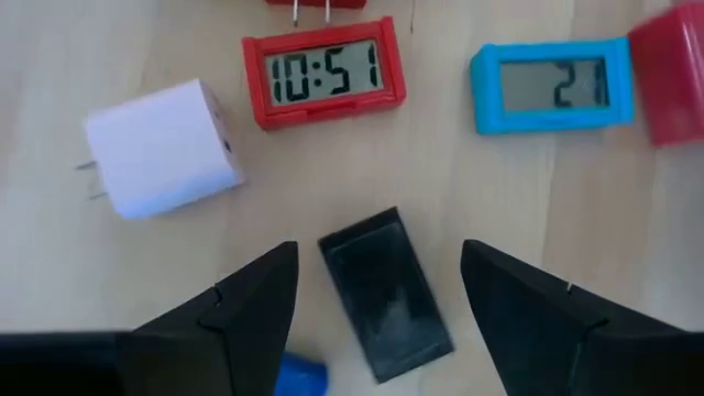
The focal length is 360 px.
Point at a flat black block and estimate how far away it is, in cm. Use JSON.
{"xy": [386, 292], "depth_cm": 14.1}
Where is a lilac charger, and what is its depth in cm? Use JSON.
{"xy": [164, 149], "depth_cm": 13.0}
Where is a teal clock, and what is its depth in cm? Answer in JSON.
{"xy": [553, 89], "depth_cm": 15.2}
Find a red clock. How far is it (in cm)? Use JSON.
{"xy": [322, 72], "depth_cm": 14.8}
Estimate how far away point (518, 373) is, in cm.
7.8
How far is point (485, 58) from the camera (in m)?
0.150
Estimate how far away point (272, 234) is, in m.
0.155
